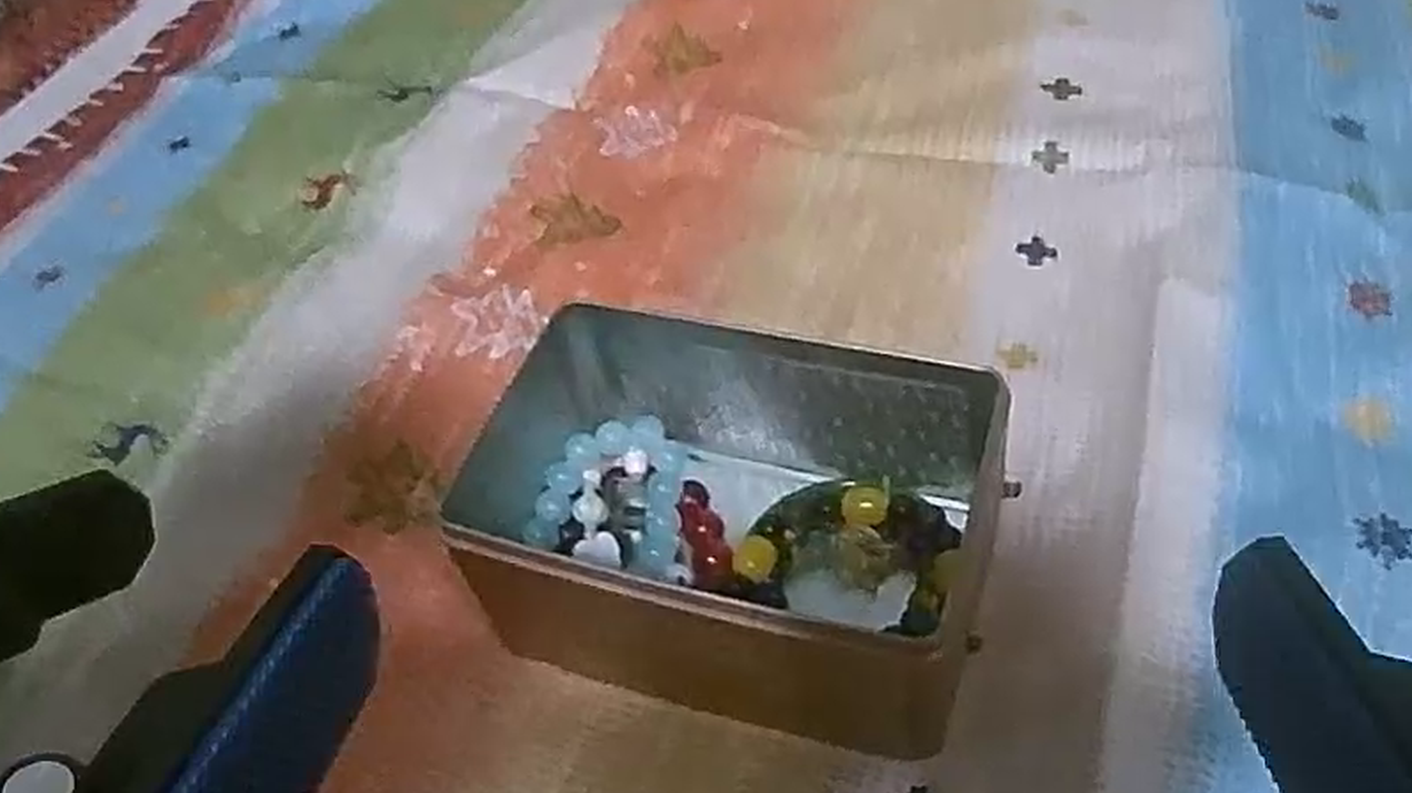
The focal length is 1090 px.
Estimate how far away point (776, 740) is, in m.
0.29
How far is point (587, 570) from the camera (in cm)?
26.4
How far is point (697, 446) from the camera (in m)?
0.36
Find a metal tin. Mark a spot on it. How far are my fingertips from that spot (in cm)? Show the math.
Where the fingertips would meet: at (821, 571), depth ≈ 12.9 cm
Metal tin: at (801, 409), depth ≈ 33.3 cm
Forward = object depth - fingertip depth = 33.3 - 12.9 = 20.4 cm
Right of the fingertips ≈ -0.5 cm
Down from the fingertips ≈ 0.6 cm
Distance = sqrt(forward^2 + right^2 + down^2) = sqrt(20.4^2 + (-0.5)^2 + 0.6^2) = 20.4 cm
